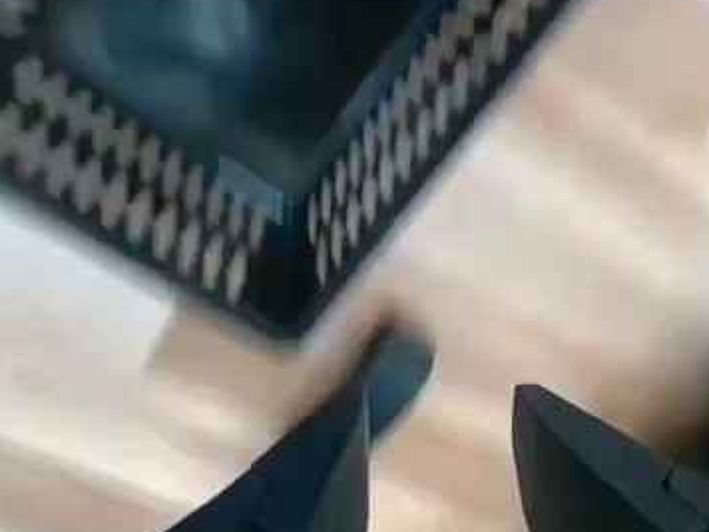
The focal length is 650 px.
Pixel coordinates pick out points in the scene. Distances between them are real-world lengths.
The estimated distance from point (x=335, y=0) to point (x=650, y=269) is 14 centimetres.
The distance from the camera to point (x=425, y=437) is 25 centimetres.
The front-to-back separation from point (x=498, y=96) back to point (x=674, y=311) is 9 centimetres.
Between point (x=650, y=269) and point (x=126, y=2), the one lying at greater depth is point (x=650, y=269).
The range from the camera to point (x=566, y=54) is 19 centimetres.
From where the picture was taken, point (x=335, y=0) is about 18 centimetres away.
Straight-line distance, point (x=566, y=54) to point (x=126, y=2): 12 centimetres.
